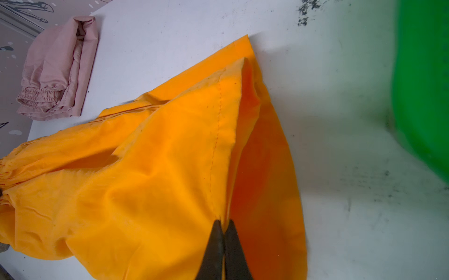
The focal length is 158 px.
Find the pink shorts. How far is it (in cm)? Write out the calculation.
Position in the image: (56, 70)
Edges: (45, 120), (69, 19)
Span in the image = √((69 - 45)² + (120 - 19)²) = 104 px
Real span ≈ 27.6 cm
Distance = focal length × real span / span in the image = 158 × 27.6 / 104 = 41.9 cm
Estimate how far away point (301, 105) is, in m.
0.183
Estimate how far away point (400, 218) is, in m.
0.133
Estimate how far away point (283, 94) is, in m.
0.193
